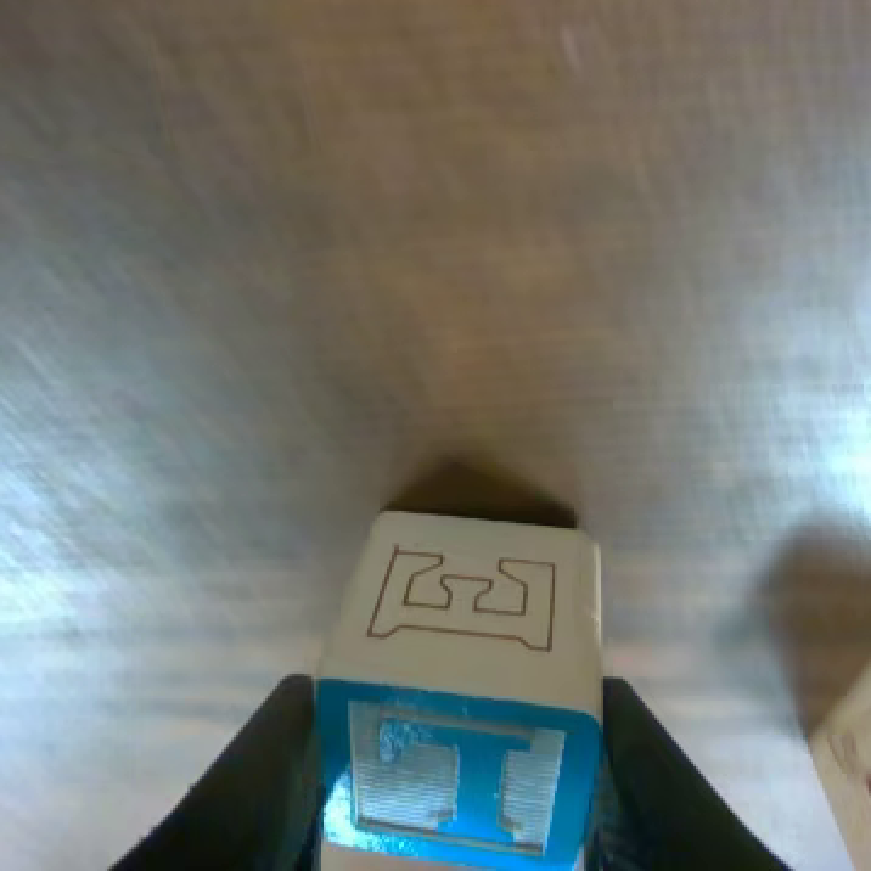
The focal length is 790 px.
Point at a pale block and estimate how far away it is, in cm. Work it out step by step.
Position in the image: (461, 677)
Edge pixels: (319, 690), (599, 690)
Apparent size = 599 − 319 = 280 px
Physical size ≈ 2.9 cm
Depth = focal length × physical size / apparent size = 790 × 2.9 / 280 = 8.2 cm
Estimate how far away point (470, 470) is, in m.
0.105
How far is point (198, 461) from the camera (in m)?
0.106
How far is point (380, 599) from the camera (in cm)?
9.0
